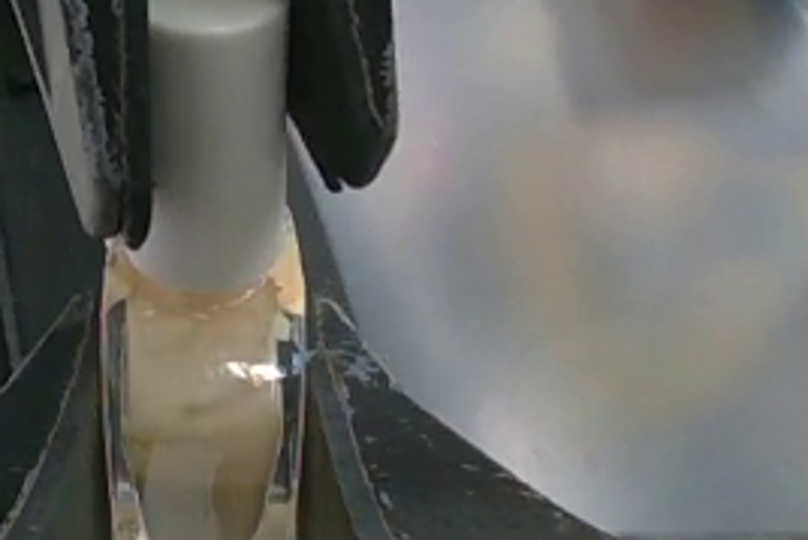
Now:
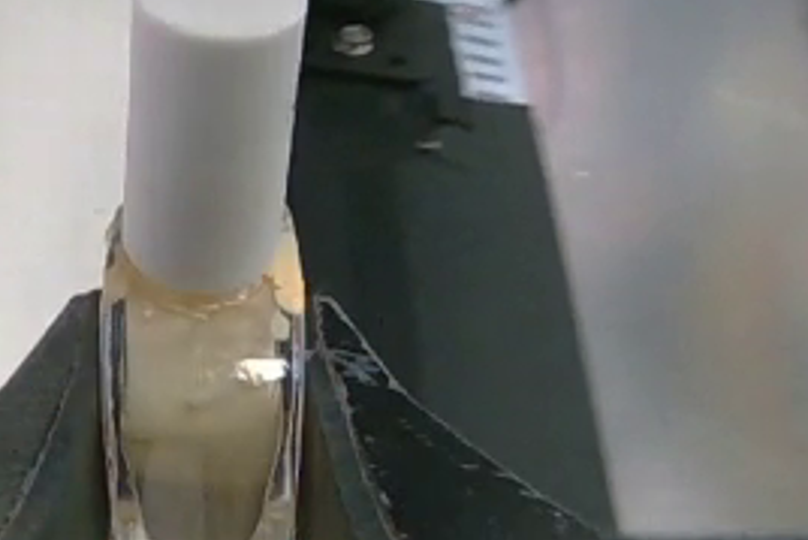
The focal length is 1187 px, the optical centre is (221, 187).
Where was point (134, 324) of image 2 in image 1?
moved
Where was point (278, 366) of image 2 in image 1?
moved
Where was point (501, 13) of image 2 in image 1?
out of view
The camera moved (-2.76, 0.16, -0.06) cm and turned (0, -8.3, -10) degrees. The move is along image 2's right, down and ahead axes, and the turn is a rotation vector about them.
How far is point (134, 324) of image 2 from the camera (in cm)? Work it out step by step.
In image 1: it moved, so can't triangulate
Depth by eye ≈ 11.8 cm
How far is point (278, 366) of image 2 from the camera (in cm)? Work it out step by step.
In image 1: it moved, so can't triangulate
Depth by eye ≈ 11.7 cm
